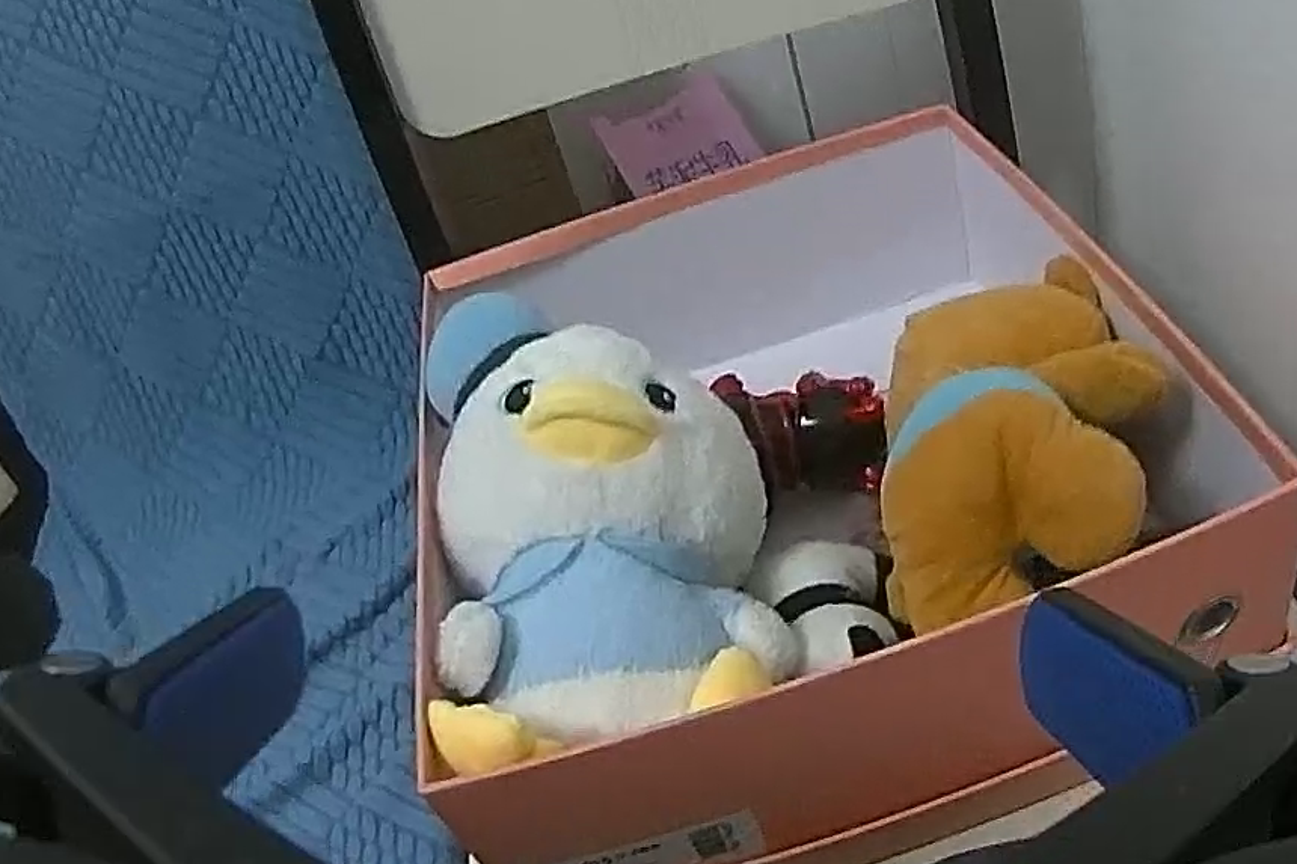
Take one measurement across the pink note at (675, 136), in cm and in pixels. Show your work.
Real size: about 15.5 cm
Edge pixels: (612, 164), (737, 110)
Apparent size = sqrt((737 - 612)^2 + (164 - 110)^2) = 136 px
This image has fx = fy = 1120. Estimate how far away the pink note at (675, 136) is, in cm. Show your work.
Distance = focal length * real size / apparent size = 1120 * 15.5 / 136 = 127.6 cm
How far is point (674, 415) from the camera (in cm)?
37.5
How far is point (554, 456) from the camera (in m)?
0.36
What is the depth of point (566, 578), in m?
0.34
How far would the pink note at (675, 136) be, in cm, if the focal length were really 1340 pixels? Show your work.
Distance = focal length * real size / apparent size = 1340 * 15.5 / 136 = 152.7 cm
